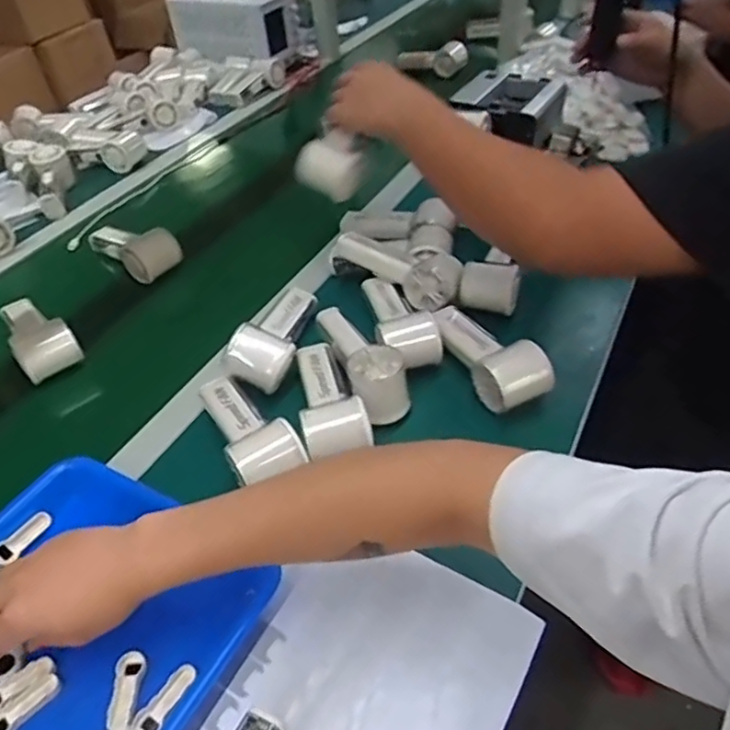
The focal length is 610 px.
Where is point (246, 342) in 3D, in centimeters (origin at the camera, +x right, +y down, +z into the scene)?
(-11.4, -2.2, 58.8)

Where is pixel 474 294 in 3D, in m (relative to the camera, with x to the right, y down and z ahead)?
(0.124, -0.080, 0.687)

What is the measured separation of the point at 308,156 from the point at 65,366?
0.365 meters

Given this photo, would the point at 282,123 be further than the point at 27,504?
Yes

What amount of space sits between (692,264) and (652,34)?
442 mm

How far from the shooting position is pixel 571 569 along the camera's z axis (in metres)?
0.300

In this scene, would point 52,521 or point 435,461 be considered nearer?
point 435,461

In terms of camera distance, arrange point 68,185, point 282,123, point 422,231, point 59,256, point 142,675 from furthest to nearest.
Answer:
point 282,123 → point 68,185 → point 59,256 → point 422,231 → point 142,675

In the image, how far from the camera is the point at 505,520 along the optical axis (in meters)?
0.329

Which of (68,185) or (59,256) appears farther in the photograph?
(68,185)

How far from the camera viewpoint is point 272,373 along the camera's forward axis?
615mm

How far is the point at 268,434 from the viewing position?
1.709ft

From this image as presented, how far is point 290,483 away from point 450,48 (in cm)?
116.0

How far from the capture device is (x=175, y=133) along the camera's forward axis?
3.837ft

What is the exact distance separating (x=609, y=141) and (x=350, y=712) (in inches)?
35.61

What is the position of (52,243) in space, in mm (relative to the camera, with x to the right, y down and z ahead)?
(-462, -180, 900)

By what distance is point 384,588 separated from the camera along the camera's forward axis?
1.524 ft

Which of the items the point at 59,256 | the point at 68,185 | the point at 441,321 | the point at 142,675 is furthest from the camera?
the point at 68,185

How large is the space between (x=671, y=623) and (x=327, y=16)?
1391 millimetres

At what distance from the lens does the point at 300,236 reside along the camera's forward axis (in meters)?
0.851

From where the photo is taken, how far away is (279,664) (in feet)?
1.431

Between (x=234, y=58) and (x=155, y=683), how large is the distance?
1.255 meters

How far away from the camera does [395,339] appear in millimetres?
602
